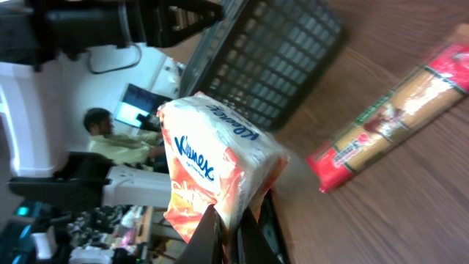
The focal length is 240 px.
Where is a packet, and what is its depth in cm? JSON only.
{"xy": [434, 87], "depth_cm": 32.9}
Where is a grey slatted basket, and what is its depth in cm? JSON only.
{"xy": [264, 52], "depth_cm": 52.6}
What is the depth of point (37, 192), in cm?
37.7
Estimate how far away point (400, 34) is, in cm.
44.8
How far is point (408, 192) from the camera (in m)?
0.331
